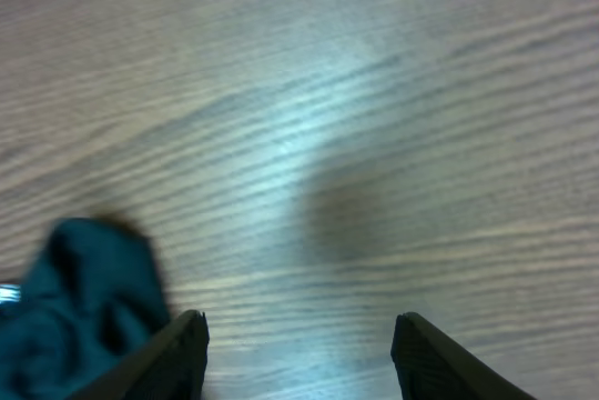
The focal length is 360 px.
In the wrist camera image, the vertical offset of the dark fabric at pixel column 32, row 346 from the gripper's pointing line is 13.6cm down.
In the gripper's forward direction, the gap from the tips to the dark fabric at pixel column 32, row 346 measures 12.0cm.
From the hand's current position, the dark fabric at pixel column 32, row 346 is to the left.
